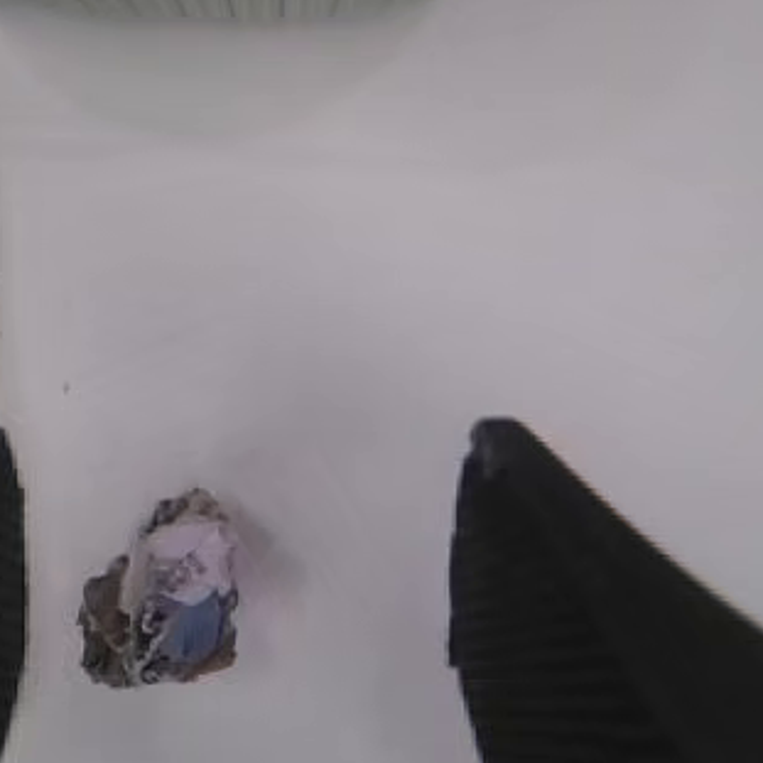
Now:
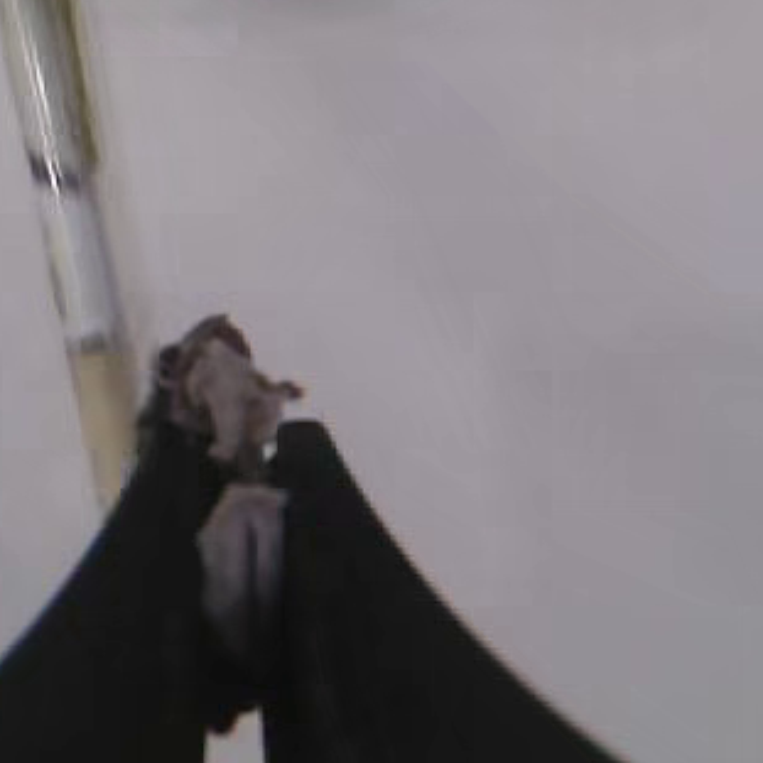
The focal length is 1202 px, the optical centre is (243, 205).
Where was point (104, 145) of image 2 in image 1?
out of view
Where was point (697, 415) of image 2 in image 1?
hidden
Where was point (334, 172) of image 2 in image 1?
[224, 291]
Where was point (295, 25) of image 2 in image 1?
[187, 146]
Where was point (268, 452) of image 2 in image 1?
on the gripper
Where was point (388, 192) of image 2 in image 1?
[280, 311]
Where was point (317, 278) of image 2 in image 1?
[205, 402]
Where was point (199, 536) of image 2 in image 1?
on the gripper
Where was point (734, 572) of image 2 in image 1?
hidden
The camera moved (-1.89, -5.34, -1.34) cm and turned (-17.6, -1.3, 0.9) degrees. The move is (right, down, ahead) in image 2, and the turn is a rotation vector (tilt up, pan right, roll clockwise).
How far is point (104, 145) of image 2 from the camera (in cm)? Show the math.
Same point in image 1: out of view, so can't triangulate
Estimated depth ≈ 26.8 cm
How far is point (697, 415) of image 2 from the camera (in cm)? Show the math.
Same point in image 1: hidden, so can't triangulate
Estimated depth ≈ 26.5 cm
